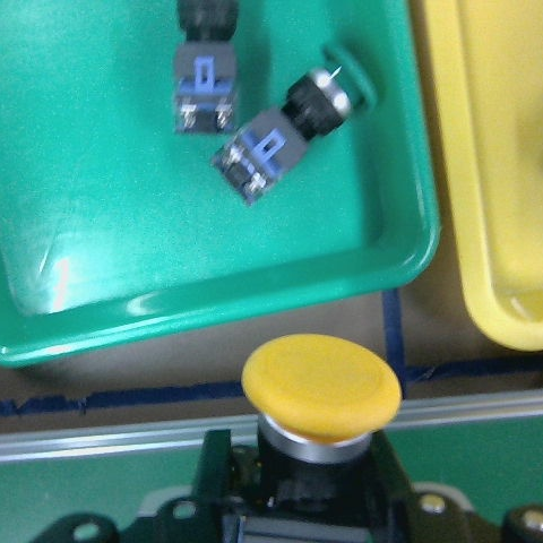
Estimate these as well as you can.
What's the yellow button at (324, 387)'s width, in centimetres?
4.2 cm
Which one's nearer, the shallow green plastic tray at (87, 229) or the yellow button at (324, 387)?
The yellow button
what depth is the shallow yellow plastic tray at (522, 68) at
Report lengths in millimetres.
272 mm
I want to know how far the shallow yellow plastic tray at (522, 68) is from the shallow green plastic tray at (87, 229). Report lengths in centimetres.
24.4 cm
